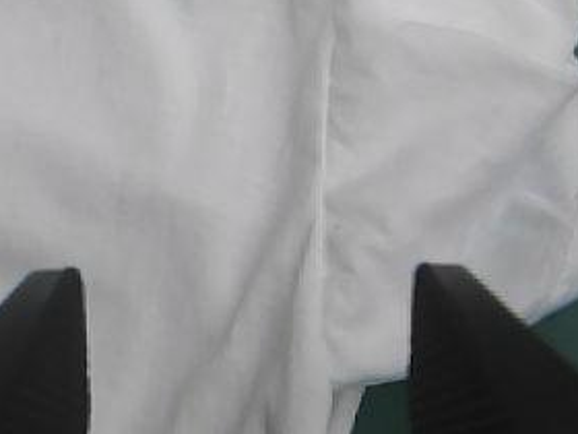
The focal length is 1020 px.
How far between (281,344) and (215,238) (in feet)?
0.122

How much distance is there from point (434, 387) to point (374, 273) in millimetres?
208

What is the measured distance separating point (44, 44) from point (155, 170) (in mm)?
57

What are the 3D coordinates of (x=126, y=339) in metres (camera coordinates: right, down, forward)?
(-0.052, 0.039, 0.330)

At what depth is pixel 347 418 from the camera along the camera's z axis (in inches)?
12.87

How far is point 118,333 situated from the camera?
0.331 meters

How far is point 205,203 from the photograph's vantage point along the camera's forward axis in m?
0.320

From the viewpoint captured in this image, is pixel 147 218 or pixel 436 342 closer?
pixel 436 342

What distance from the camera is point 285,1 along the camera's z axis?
324 millimetres

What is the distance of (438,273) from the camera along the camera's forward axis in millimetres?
117

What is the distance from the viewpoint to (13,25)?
0.331 metres

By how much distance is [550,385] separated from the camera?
94 millimetres

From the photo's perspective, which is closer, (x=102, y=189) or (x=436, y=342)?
(x=436, y=342)

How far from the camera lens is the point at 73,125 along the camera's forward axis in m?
0.332

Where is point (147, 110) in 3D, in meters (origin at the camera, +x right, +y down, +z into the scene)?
(-0.046, -0.034, 0.327)

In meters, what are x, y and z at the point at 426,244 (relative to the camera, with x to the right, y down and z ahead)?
(0.041, 0.008, 0.316)

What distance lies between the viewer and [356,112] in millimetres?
307

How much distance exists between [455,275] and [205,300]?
20.9 centimetres

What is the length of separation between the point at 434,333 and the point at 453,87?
219mm

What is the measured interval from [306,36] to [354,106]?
1.14 inches

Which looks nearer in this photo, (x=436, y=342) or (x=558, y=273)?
(x=436, y=342)
